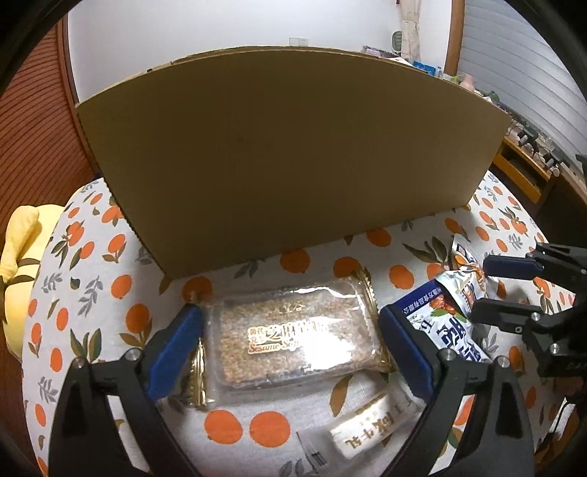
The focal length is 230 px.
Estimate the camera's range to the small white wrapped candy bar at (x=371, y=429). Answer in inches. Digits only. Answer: 3
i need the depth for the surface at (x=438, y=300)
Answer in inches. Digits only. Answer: 5
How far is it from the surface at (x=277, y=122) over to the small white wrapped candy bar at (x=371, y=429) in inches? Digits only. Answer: 6
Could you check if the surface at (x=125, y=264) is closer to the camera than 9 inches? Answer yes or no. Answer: Yes.
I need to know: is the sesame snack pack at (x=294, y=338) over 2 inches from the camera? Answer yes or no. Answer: Yes.
